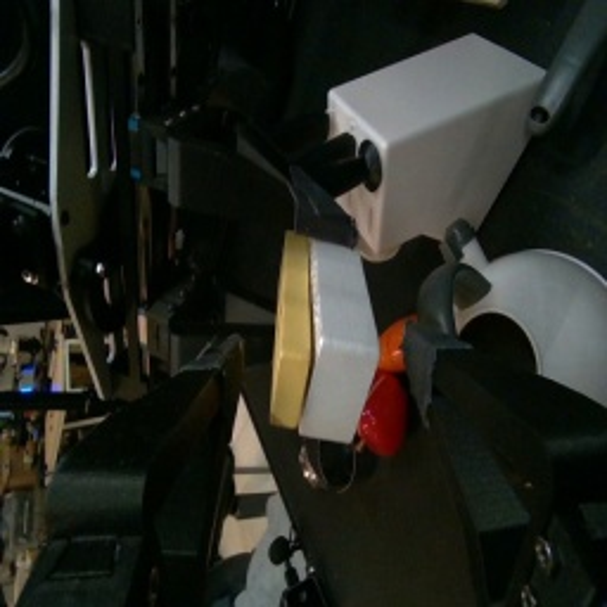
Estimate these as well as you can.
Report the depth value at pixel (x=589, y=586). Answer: 6.4 centimetres or so.
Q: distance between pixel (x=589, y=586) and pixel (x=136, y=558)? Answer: It's about 8.1 centimetres.
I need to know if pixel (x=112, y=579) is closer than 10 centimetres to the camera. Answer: Yep.
